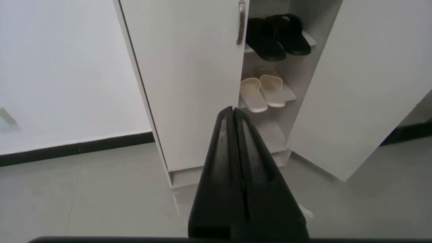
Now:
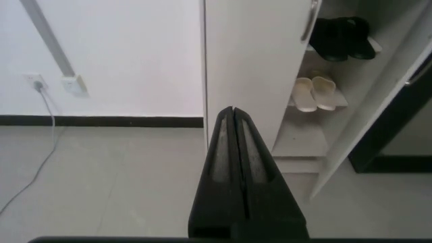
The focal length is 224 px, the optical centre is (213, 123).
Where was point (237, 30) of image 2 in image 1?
[166, 42]
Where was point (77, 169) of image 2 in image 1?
[19, 214]
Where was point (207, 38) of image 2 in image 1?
[135, 54]
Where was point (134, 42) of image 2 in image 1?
[62, 63]
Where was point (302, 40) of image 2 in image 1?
[238, 44]
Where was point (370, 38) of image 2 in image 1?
[304, 33]
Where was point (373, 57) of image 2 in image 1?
[309, 52]
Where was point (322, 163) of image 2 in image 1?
[283, 156]
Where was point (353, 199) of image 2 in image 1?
[316, 186]
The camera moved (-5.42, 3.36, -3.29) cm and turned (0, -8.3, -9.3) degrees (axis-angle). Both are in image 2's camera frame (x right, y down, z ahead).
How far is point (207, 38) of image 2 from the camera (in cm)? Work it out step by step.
Same point in image 1: (135, 54)
Lens distortion: small
Without the rotation = (135, 54) rotated by (0, 8.3, 9.3) degrees = (181, 48)
Shift in x = 181 − 207 = -26 px
Pixels from centre = 181 − 213 = -32 px
Depth = (focal length × move right − pixels from centre × move ahead) ÷ shift = (224 × (-5.42) − (-32) × (-3.29)) ÷ (-26) = (-1214.08 − 105.28) ÷ (-26) = -1319.36 ÷ (-26) = 50.7 cm
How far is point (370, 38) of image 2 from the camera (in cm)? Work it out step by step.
Same point in image 1: (304, 33)
Lens distortion: small
Without the rotation = (304, 33) rotated by (0, 8.3, 9.3) degrees = (359, 46)
Shift in x = 359 − 370 = -11 px
Pixels from centre = 359 − 213 = 146 px
Depth = (focal length × move right − pixels from centre × move ahead) ÷ shift = (224 × (-5.42) − 146 × (-3.29)) ÷ (-11) = (-1214.08 − (-480.34)) ÷ (-11) = -733.74 ÷ (-11) = 66.7 cm
